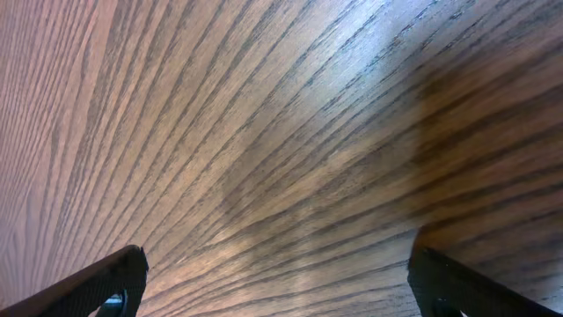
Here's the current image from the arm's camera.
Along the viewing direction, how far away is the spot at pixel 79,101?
167 millimeters

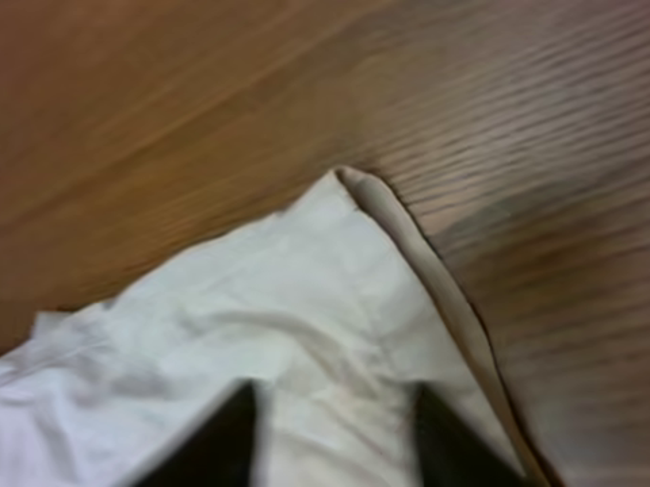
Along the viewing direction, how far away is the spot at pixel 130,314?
267 millimeters

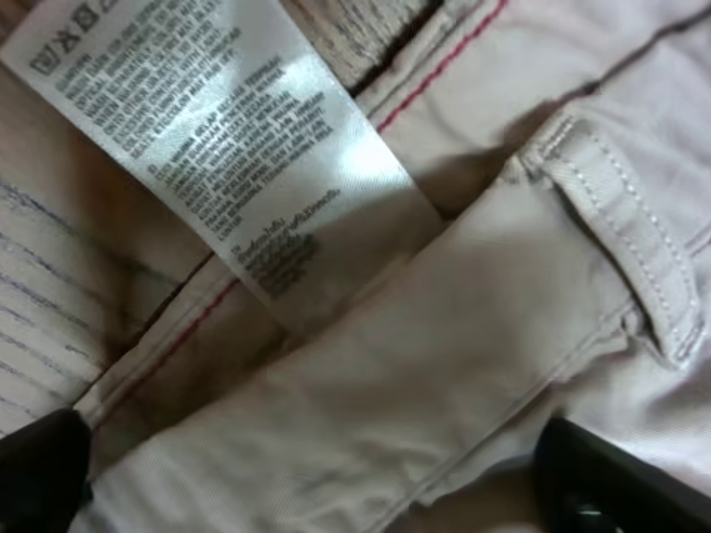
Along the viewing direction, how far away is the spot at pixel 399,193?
90 millimeters

